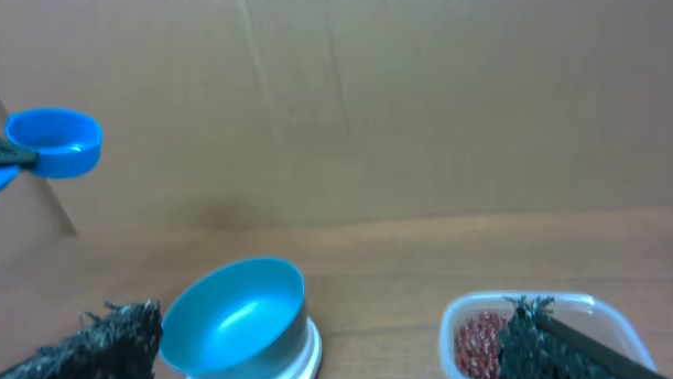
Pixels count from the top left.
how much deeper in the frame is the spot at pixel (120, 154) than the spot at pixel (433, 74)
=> 23.8 cm
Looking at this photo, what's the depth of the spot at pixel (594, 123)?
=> 53.1 cm
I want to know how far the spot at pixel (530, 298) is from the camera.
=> 36.1 cm
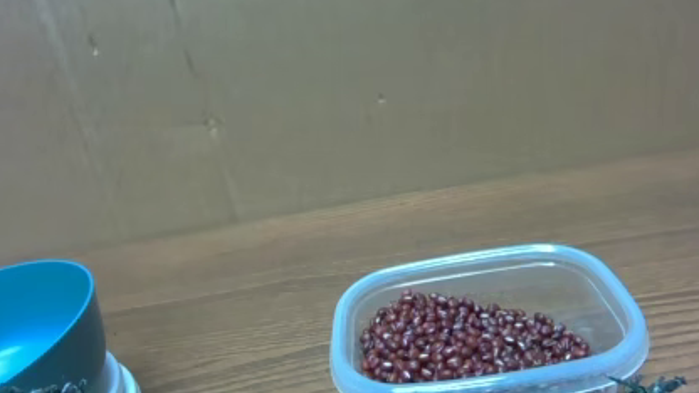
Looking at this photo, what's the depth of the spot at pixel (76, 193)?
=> 65.0 cm
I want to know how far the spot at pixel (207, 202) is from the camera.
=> 65.0 cm
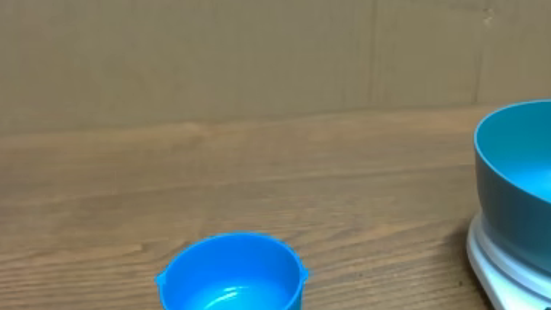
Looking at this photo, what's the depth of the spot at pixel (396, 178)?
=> 47.2 cm
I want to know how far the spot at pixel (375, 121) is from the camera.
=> 59.7 cm
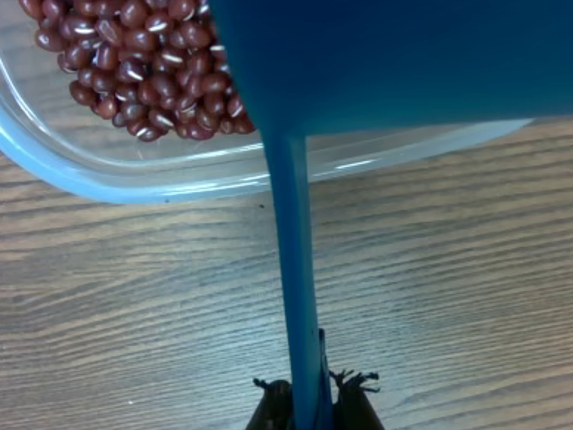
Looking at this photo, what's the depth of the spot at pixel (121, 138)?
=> 19.2 cm
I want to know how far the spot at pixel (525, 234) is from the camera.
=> 20.4 cm
